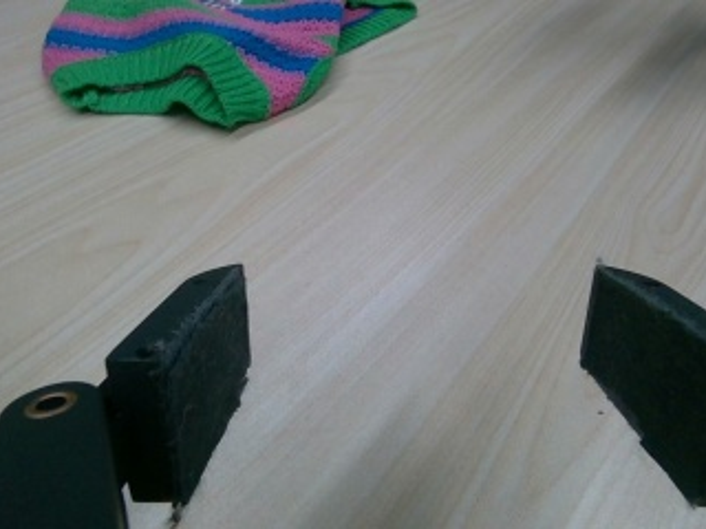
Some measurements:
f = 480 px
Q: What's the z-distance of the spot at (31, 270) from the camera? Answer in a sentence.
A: The depth is 18.6 cm.
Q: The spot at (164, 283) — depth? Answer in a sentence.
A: The camera is 18.3 cm from the spot at (164, 283).
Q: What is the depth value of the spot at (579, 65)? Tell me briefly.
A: 29.1 cm.
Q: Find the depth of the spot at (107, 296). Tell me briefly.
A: Around 17.9 cm.
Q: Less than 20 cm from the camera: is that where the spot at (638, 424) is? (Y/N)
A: Y
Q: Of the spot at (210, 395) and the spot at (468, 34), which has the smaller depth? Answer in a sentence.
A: I'd say the spot at (210, 395).
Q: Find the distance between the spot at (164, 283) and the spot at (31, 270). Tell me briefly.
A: roughly 5.1 cm
